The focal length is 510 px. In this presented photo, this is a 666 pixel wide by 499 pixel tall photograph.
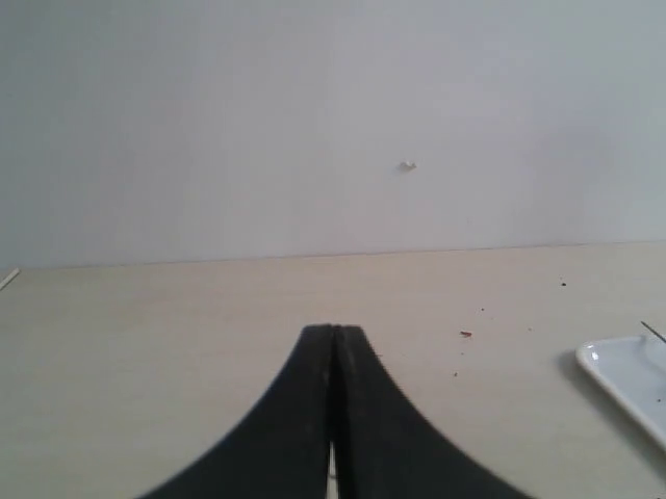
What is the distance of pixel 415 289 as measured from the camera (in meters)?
0.611

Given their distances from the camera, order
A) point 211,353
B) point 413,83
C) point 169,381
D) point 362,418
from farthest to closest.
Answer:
point 413,83 → point 211,353 → point 169,381 → point 362,418

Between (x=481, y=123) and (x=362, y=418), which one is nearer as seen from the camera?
(x=362, y=418)

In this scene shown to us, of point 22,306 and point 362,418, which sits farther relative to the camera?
point 22,306

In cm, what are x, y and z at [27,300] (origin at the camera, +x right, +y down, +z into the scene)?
(-35.6, 8.7, 60.7)

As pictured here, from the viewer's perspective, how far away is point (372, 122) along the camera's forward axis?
0.625 metres

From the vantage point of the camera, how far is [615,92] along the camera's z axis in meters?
0.628

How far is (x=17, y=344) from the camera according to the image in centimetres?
52.3

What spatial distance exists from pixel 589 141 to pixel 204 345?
525mm

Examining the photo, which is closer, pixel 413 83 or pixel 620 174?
pixel 413 83

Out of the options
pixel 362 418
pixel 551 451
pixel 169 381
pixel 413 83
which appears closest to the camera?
pixel 362 418

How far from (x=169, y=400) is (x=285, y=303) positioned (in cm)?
18.1

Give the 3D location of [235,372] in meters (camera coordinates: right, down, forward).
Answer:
(-0.088, 0.135, 0.474)

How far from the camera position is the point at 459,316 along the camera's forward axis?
21.80 inches

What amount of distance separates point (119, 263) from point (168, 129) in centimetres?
20.1

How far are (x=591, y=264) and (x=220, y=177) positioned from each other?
1.600ft

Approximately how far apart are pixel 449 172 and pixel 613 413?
336mm

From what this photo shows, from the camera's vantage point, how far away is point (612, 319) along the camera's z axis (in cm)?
54.3

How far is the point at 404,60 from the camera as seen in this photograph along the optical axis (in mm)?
597

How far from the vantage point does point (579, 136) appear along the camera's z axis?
649mm

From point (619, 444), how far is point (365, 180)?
0.389m

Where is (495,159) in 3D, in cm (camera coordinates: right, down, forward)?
(21.0, -8.5, 65.6)

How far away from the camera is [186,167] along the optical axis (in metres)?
0.635
